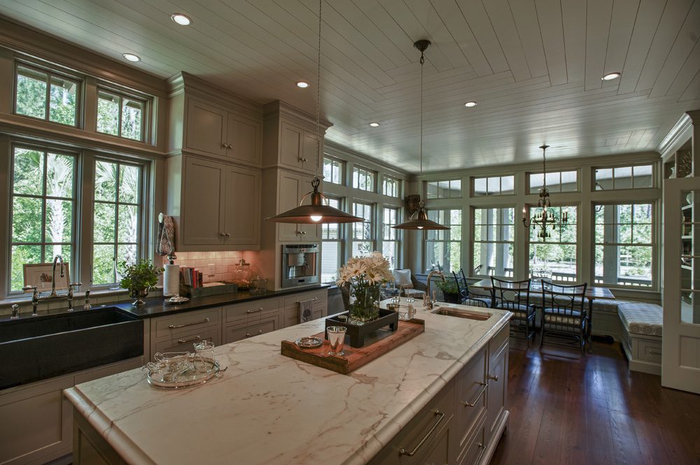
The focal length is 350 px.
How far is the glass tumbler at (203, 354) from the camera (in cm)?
157.9
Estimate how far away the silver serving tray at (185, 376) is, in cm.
143.4
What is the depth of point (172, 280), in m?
3.191
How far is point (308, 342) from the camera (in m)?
1.780
